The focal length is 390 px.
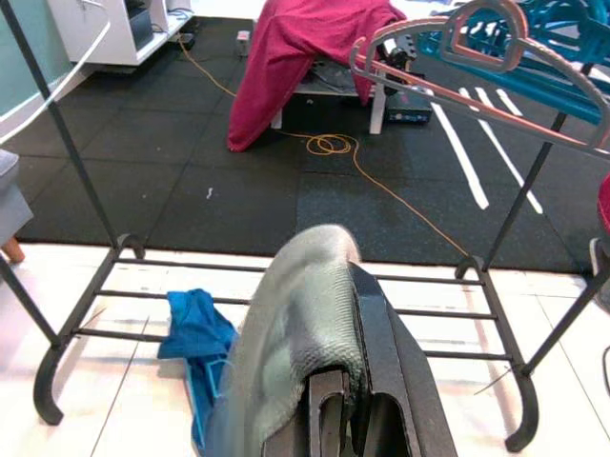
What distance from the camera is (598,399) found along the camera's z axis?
0.913 metres

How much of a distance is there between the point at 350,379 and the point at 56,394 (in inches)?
41.29

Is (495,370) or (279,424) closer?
(279,424)

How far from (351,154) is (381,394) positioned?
5.276 ft

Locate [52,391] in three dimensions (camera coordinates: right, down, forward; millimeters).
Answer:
(-573, 385, 880)

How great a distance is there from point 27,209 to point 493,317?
125.5 cm

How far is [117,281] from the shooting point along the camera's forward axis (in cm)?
110.5

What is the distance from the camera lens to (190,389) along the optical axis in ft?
2.932

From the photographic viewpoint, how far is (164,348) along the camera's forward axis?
2.796 ft

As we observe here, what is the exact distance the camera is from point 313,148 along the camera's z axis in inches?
65.42

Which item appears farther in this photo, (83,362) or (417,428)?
(83,362)

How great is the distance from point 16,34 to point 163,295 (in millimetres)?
584

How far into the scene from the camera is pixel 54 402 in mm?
863

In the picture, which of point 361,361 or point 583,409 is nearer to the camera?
point 361,361

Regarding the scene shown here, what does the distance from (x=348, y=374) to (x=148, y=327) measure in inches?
41.30

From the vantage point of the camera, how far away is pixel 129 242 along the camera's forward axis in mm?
1088

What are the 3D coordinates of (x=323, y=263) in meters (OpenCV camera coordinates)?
(0.005, 0.009, 0.088)

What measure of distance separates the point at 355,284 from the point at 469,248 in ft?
4.218

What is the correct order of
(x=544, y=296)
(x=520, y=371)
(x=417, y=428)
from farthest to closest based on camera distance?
(x=544, y=296)
(x=520, y=371)
(x=417, y=428)

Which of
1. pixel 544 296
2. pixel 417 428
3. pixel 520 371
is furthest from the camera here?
pixel 544 296

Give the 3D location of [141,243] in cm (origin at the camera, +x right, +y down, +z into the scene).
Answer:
(-51.2, 6.2, 121.7)

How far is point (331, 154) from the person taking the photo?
5.342 feet

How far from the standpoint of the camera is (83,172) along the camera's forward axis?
0.870 meters
